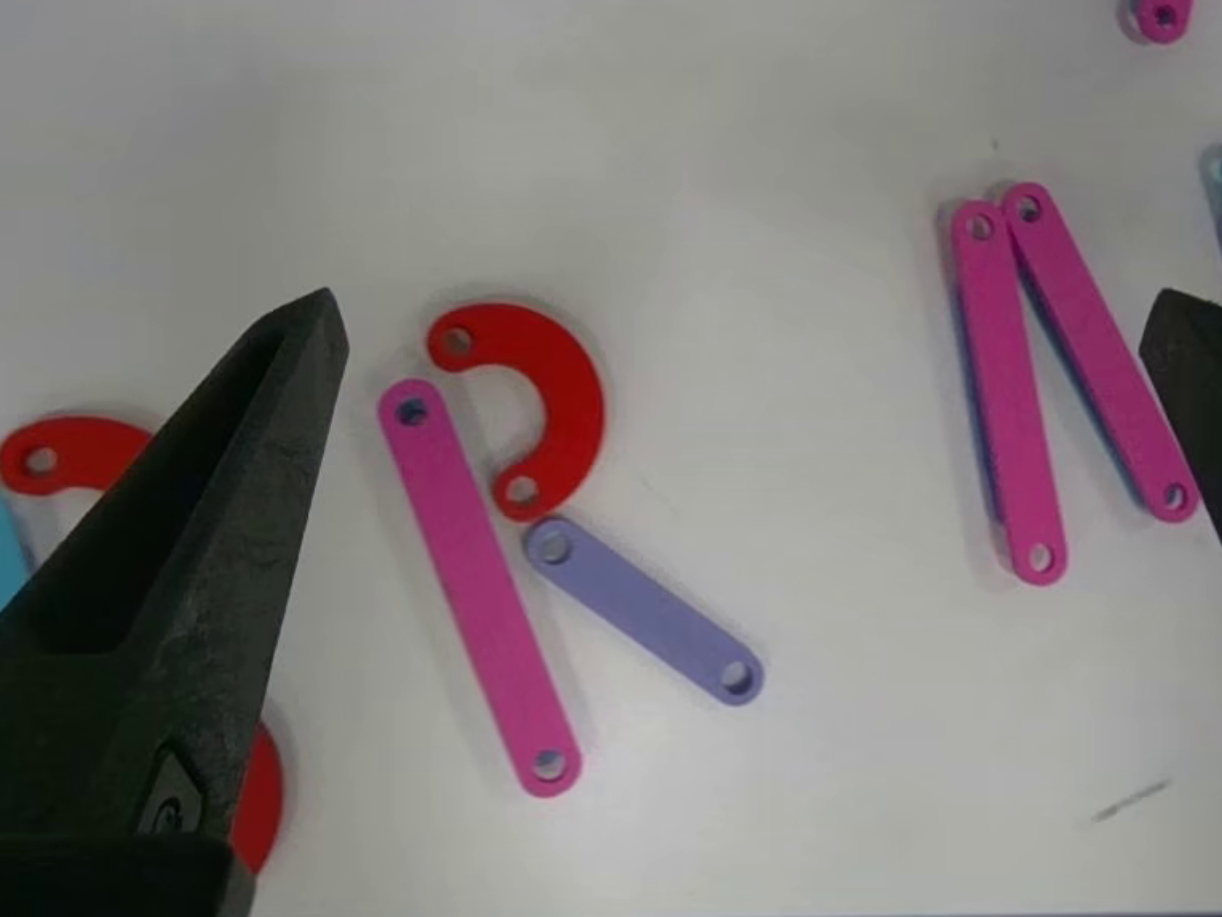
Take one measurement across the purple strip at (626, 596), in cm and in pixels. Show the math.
Actual span: about 8.9 cm
Opposite edges: (531, 528), (759, 692)
Span in pixels = sqrt((759 - 531)^2 + (692 - 528)^2) = 281 px
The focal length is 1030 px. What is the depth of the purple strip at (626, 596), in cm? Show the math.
Depth = focal length * actual span / span in pixels = 1030 * 8.9 / 281 = 32.6 cm
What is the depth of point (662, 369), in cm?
33.3
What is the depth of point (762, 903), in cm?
32.2
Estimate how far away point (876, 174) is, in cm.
35.5
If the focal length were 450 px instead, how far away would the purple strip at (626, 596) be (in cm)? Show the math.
Depth = focal length * actual span / span in pixels = 450 * 8.9 / 281 = 14.3 cm
